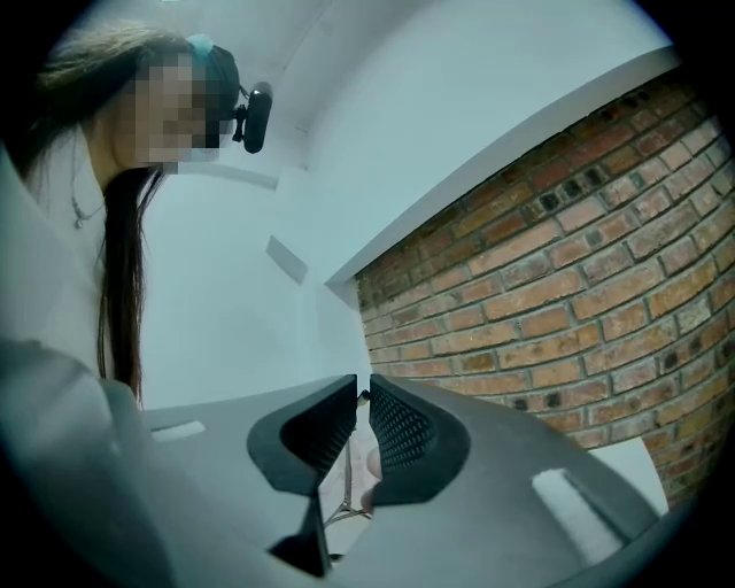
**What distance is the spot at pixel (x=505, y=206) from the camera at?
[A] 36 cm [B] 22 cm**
[A] 36 cm

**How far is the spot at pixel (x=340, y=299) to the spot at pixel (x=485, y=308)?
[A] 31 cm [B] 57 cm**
[B] 57 cm

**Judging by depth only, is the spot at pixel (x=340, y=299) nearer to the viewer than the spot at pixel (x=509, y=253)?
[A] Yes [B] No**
[B] No

